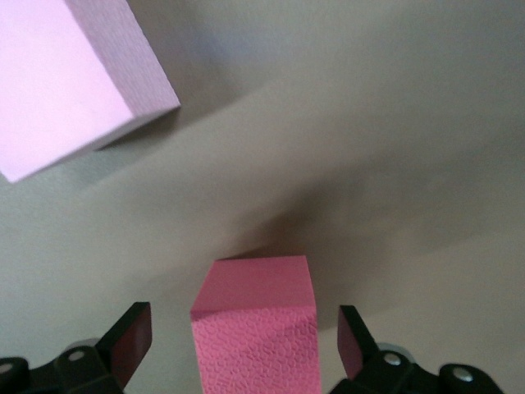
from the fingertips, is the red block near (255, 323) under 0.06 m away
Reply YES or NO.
YES
